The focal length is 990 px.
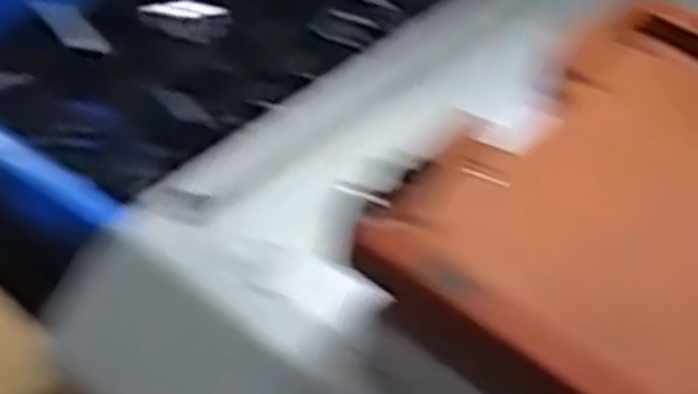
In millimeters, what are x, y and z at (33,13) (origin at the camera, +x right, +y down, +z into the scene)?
(-210, -122, 679)

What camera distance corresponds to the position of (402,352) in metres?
0.36

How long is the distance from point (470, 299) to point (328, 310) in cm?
7.2

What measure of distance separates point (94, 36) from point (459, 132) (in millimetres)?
391

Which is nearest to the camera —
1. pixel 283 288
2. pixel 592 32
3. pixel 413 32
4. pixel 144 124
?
pixel 283 288

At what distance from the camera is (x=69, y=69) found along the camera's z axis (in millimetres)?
676

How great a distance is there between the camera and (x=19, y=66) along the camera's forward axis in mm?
660

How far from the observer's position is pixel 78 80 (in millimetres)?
676

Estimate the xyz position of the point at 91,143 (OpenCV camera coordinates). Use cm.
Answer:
(-16.3, -3.4, 64.1)

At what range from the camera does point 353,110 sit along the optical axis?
0.48 m

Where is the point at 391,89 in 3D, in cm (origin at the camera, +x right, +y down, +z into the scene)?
(2.1, -5.3, 49.0)

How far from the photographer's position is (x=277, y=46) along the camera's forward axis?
0.69 m

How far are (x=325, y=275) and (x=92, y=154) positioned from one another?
11.49 inches

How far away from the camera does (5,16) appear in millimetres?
666

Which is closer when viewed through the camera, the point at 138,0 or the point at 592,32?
the point at 592,32

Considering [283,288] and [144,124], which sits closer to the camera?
[283,288]

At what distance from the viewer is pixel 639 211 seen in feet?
1.23

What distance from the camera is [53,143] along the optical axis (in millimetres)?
629

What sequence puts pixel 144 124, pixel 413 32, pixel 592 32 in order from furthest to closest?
1. pixel 144 124
2. pixel 413 32
3. pixel 592 32

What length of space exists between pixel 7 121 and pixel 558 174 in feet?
1.25

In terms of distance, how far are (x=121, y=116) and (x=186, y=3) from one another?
0.352 ft

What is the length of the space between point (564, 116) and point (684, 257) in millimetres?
80

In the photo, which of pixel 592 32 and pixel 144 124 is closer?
pixel 592 32
